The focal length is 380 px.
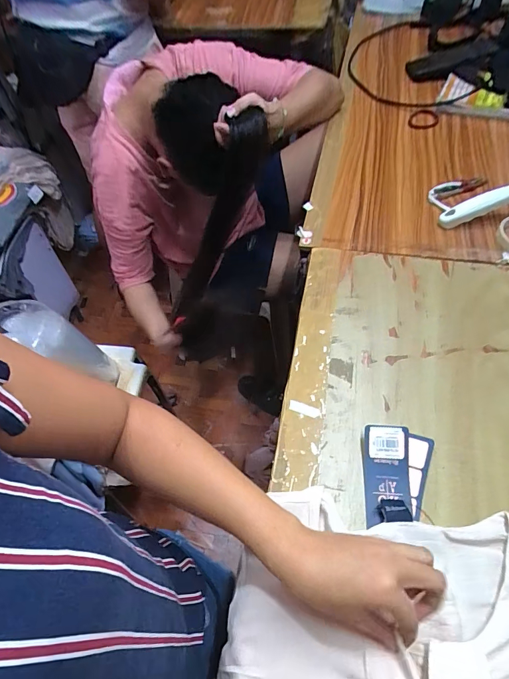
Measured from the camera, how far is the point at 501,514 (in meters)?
0.343

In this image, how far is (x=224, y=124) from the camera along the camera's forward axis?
0.633 meters

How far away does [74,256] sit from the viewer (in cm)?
181.4

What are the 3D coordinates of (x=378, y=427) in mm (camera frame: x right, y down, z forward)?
(130, 97, 393)

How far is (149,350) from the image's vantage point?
1669mm

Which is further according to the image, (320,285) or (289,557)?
(320,285)

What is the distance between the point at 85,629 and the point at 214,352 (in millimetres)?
1379

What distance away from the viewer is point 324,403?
43.1 centimetres

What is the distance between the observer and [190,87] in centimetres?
80.7

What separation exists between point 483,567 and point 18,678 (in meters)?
0.364

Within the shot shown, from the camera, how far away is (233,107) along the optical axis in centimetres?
64.6

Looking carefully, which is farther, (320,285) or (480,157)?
(480,157)

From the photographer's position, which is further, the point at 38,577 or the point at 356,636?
the point at 356,636

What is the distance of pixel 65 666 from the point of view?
0.465 ft

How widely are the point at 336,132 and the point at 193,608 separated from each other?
824 mm

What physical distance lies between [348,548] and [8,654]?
0.688 ft

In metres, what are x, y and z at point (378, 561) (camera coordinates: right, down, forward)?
(0.086, 0.155, 0.239)

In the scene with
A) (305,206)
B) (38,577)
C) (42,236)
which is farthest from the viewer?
(42,236)

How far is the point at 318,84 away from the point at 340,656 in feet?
3.023

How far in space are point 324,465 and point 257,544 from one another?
0.469 ft

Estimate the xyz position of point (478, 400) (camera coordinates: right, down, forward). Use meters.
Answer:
(0.250, 0.075, 0.427)

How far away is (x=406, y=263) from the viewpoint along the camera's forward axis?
0.572m

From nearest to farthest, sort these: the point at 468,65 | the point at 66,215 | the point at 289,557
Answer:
the point at 289,557, the point at 468,65, the point at 66,215
